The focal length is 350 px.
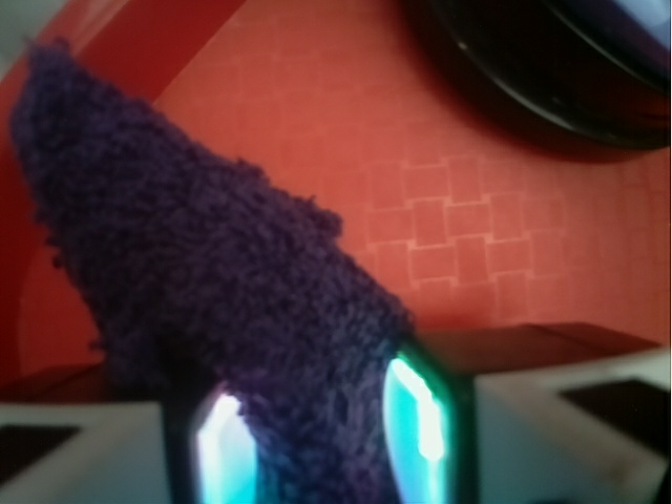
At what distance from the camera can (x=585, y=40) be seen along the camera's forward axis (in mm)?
52

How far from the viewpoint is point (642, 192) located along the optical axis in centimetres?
7.1

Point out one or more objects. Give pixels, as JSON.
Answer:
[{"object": "rag", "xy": [189, 252]}]
